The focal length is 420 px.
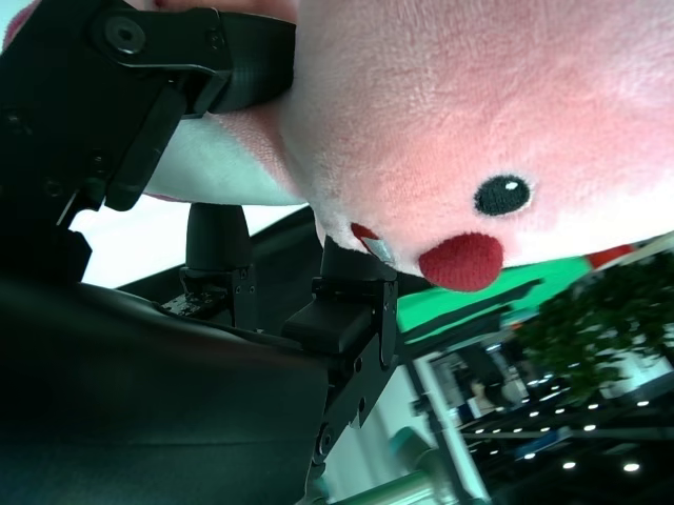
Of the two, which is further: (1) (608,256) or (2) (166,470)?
(1) (608,256)

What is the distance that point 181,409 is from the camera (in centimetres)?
6.1

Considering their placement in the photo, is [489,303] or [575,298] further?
[575,298]

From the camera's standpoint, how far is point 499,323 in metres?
1.354

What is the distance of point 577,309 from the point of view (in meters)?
3.779

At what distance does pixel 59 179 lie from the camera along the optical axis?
0.062 m

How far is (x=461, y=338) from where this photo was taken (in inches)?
51.51

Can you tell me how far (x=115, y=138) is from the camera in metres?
0.065

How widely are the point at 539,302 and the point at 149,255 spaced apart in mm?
1224

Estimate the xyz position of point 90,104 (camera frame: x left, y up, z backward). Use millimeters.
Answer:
(38, 23, -63)

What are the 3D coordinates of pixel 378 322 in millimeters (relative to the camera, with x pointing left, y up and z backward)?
(-12, -21, -131)

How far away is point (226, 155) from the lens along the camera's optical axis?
91 mm

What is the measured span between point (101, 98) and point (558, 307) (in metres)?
4.390

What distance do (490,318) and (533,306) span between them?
0.620 ft

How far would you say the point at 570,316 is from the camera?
3.774m

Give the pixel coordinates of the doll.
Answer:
[474,138]

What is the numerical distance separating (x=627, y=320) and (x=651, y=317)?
0.606ft

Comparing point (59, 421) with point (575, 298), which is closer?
point (59, 421)
